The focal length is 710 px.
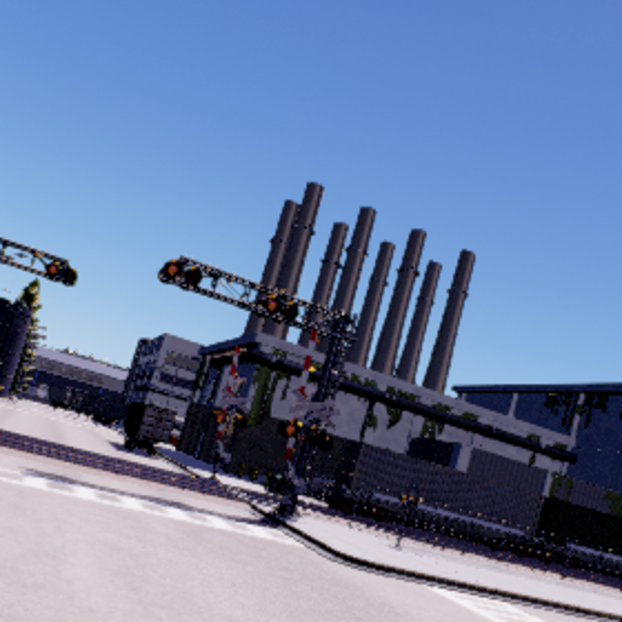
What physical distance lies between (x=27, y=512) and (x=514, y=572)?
969 inches

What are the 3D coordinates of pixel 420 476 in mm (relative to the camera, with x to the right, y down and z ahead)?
(6130, 9373, 37949)

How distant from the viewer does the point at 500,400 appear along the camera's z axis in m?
75.3

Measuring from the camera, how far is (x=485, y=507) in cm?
3906

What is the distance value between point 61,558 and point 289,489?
16773 mm

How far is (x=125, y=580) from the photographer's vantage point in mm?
11196

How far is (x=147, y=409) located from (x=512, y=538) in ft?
86.6

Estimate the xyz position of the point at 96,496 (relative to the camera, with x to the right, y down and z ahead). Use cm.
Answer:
(-633, 569, 2090)

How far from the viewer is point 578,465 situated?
200 ft

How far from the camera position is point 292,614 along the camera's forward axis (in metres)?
11.8

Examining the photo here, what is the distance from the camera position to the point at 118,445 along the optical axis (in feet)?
181

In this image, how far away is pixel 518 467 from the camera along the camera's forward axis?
5134cm

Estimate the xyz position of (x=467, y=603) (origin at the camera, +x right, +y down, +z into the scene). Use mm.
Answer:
(4391, 8237, 18624)

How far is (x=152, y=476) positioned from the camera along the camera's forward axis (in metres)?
30.8

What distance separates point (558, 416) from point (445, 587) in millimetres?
49639

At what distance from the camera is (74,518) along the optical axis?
16.0 metres

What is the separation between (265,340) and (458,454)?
16.5 m
